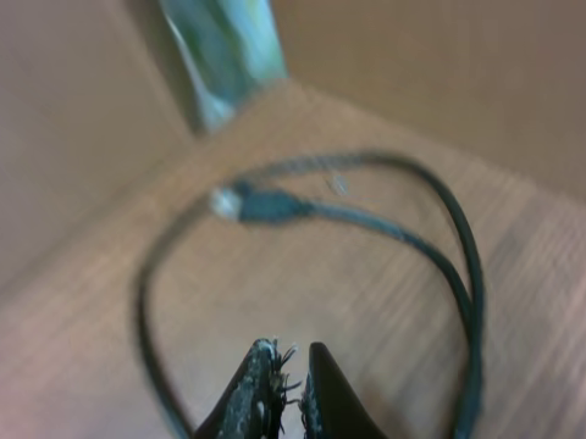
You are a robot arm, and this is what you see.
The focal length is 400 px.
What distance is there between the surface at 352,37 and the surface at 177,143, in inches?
They're about 4.4 in apart.
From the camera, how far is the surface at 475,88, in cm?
Estimated at 16.0 cm.
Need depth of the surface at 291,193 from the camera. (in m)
Approximately 0.195 m.
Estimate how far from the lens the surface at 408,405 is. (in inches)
5.2 in or so.
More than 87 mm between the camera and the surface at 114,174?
Yes.
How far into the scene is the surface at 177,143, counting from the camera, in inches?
That's 9.1 in.
